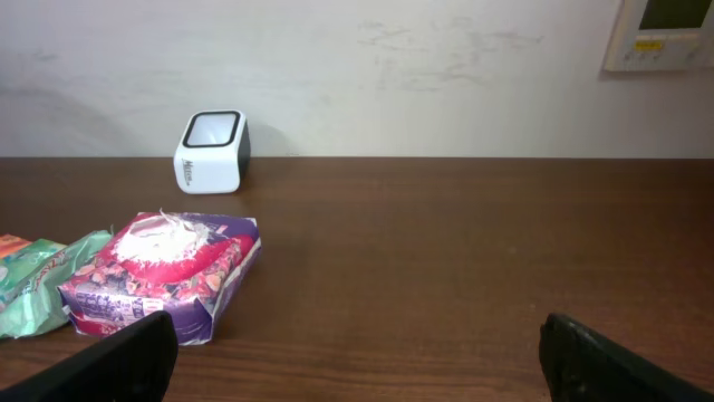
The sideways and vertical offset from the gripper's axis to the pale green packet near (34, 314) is 253 millimetres to the left and 128 millimetres down.
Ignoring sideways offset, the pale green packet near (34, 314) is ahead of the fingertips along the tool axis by 146 millimetres.
